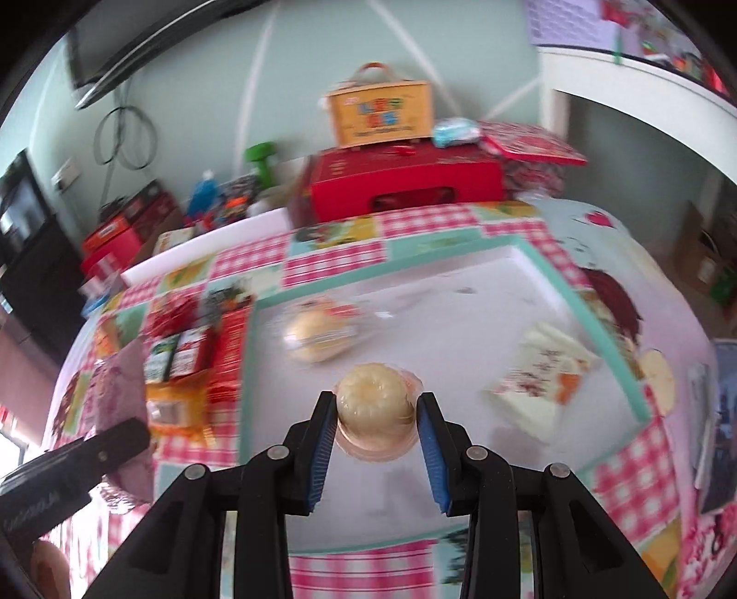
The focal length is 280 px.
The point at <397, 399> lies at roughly 11.6 cm from the camera.
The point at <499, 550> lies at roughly 4.1 cm from the camera.
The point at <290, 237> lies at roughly 36.9 cm from the camera.
